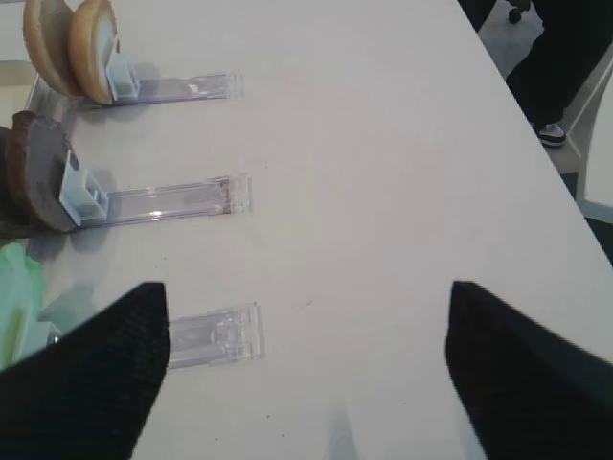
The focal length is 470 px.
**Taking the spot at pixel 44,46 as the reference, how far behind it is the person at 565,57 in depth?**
85.4 centimetres.

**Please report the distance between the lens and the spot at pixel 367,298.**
31.5 centimetres.

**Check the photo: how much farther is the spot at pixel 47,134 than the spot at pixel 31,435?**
23.9 centimetres.

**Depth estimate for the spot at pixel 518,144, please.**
41.2 centimetres.

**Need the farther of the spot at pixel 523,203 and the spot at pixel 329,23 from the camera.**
The spot at pixel 329,23.

